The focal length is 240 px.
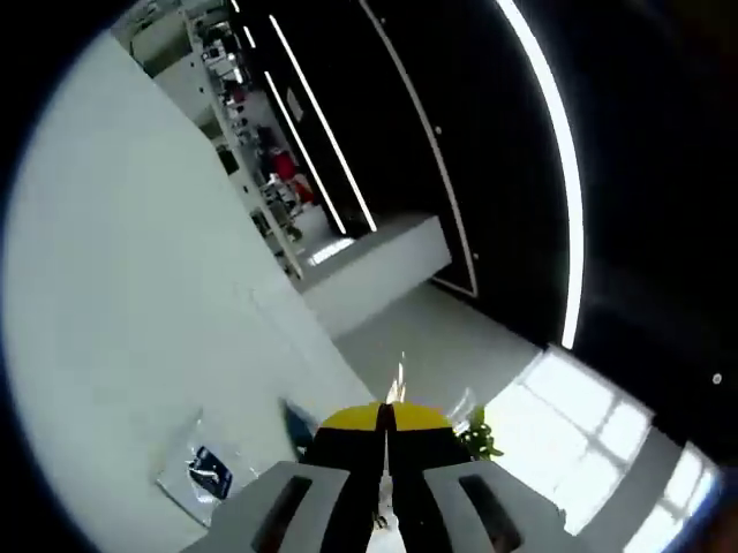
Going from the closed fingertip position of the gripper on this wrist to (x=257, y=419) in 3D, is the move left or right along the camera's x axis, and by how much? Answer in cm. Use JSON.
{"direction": "left", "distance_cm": 8.7}

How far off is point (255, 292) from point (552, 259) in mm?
2499

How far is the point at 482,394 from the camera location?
88.43 inches

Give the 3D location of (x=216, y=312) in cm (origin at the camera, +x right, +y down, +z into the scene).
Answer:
(-15.8, 2.2, 19.6)

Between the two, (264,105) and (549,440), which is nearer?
(549,440)

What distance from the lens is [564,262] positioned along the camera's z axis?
6.047 ft

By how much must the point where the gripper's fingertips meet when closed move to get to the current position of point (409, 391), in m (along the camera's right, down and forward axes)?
(0.348, 1.120, 2.522)

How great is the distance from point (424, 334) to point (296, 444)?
10.443ft

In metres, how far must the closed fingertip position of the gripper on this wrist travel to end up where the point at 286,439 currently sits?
0.106

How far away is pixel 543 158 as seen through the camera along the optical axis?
1454 millimetres

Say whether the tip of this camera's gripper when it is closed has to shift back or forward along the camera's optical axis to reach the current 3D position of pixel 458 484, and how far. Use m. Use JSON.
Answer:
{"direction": "back", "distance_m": 0.078}

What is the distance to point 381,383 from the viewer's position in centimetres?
287.4

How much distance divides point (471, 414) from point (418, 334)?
3071 mm

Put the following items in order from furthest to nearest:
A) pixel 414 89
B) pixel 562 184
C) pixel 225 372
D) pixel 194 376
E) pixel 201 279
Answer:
pixel 414 89 → pixel 562 184 → pixel 201 279 → pixel 225 372 → pixel 194 376

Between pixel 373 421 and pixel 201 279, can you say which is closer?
pixel 373 421

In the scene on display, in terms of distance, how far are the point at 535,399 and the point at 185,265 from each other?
2.718 m

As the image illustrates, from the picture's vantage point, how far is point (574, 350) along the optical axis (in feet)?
6.700

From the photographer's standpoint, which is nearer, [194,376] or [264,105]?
[194,376]

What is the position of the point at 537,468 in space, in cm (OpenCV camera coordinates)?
(139.5, 157.6, 137.2)

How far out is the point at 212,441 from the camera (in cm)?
8.5

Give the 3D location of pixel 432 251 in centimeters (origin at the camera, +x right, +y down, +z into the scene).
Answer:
(69.8, -50.7, 315.0)

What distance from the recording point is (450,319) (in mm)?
3276

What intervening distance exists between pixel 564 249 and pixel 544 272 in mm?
397

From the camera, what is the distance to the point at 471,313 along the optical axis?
3199 millimetres

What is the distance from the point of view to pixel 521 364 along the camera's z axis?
2297mm

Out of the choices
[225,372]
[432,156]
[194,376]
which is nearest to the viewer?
[194,376]

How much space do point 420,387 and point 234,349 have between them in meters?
2.727
